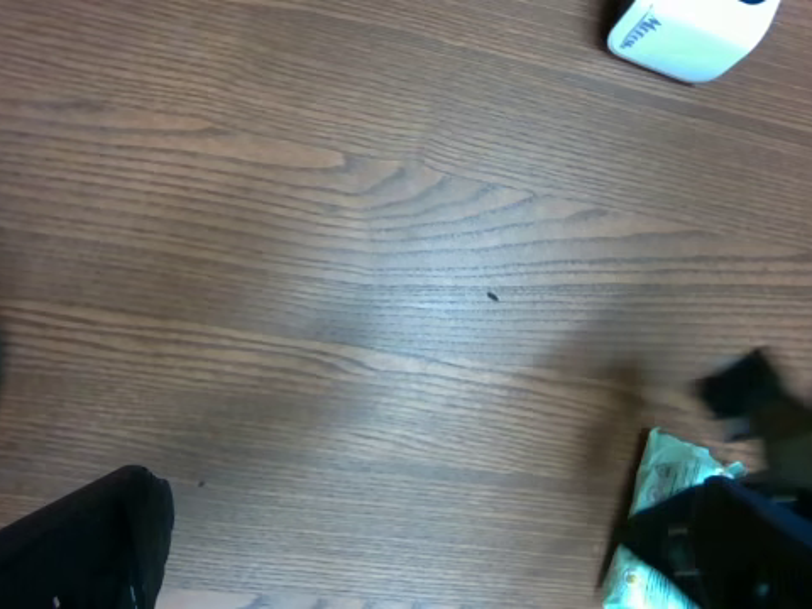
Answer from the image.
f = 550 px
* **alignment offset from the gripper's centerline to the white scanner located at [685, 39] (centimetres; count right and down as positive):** (16.9, -7.2)
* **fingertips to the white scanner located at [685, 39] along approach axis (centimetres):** 32.8
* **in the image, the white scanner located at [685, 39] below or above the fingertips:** above
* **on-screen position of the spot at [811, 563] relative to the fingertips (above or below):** below
